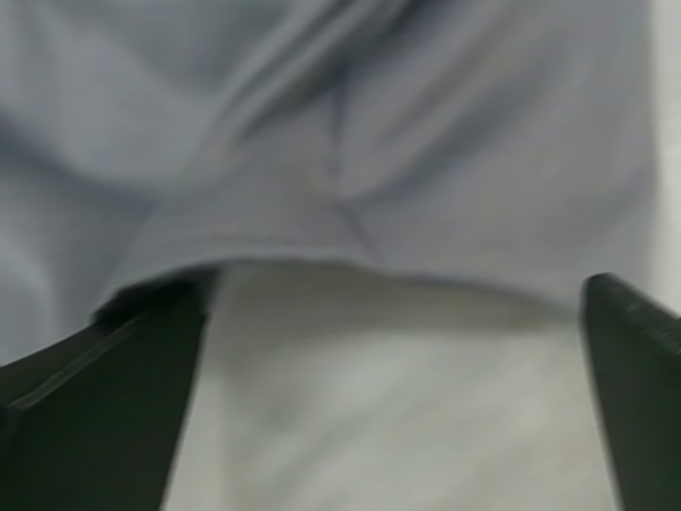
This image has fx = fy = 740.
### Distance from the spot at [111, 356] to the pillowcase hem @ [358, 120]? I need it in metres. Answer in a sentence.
The direct distance between the pillowcase hem @ [358, 120] and the spot at [111, 356] works out to 0.158 m.

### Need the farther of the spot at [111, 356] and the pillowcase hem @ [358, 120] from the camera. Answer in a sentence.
Of the spot at [111, 356] and the pillowcase hem @ [358, 120], the camera is farther from the pillowcase hem @ [358, 120].

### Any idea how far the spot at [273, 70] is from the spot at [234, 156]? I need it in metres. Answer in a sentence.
The 3D distance between the spot at [273, 70] and the spot at [234, 156] comes to 0.032 m.

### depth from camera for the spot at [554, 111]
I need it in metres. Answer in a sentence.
Looking through the camera, the spot at [554, 111] is about 0.244 m away.

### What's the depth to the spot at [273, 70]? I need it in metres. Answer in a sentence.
The distance between the lens and the spot at [273, 70] is 0.252 m.

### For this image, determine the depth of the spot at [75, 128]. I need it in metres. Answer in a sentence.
The spot at [75, 128] has a depth from the camera of 0.278 m.

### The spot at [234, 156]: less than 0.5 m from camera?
Yes

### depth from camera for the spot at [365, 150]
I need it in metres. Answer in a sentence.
The camera sees the spot at [365, 150] at a depth of 0.250 m.

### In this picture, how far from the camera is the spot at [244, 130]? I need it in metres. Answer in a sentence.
As far as I can tell, the spot at [244, 130] is 0.256 m from the camera.

